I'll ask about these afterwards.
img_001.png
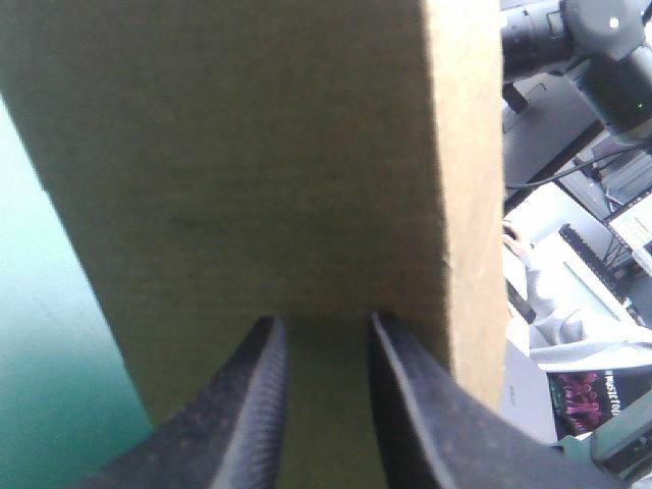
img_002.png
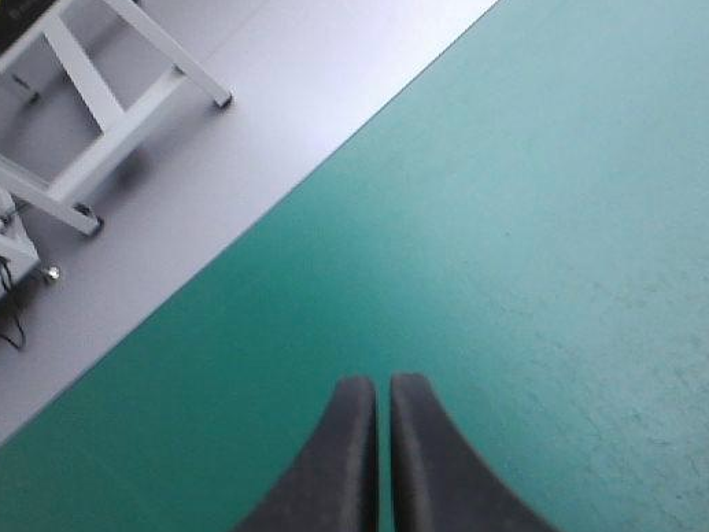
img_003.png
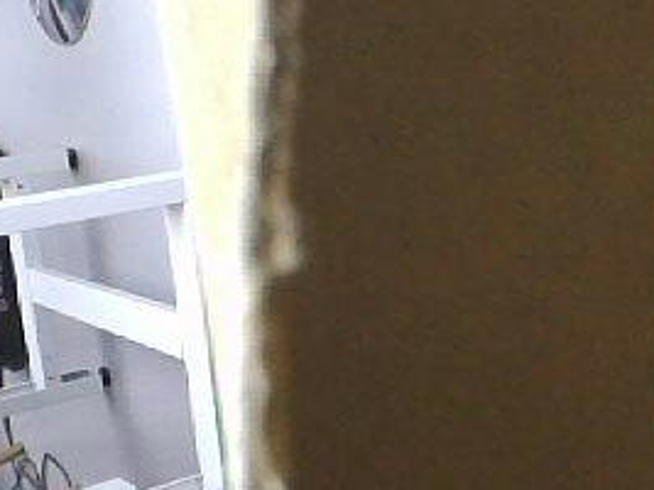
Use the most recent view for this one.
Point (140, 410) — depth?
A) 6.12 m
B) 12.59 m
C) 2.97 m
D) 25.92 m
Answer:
C
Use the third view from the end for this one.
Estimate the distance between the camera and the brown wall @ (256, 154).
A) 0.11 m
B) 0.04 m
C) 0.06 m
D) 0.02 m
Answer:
A
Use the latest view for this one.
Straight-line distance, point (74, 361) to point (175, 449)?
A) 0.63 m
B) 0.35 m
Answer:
A
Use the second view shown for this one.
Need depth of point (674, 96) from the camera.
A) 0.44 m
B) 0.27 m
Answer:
A
